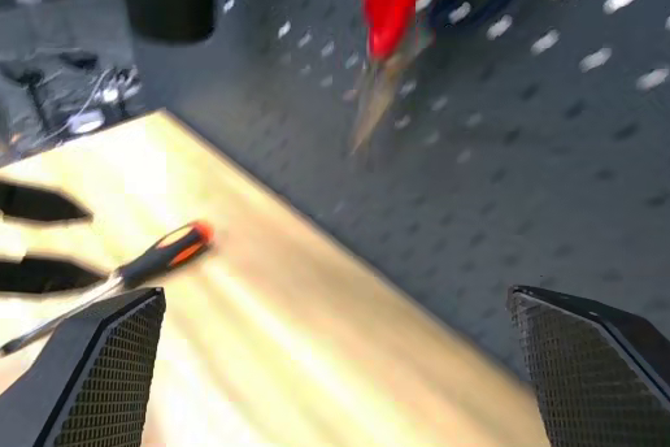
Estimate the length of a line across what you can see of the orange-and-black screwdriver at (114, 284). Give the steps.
Actual size: about 18.5 cm
Opposite edges: (0, 354), (210, 227)
Apparent size = sqrt((210 - 0)^2 + (354 - 227)^2) = 245 px
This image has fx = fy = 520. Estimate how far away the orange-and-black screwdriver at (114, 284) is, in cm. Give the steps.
Distance = focal length * actual size / apparent size = 520 * 18.5 / 245 = 39.3 cm
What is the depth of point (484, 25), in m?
0.250
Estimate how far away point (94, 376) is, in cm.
6.9
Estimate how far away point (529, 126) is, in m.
0.263
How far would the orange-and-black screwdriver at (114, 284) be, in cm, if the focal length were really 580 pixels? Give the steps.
Distance = focal length * actual size / apparent size = 580 * 18.5 / 245 = 43.8 cm
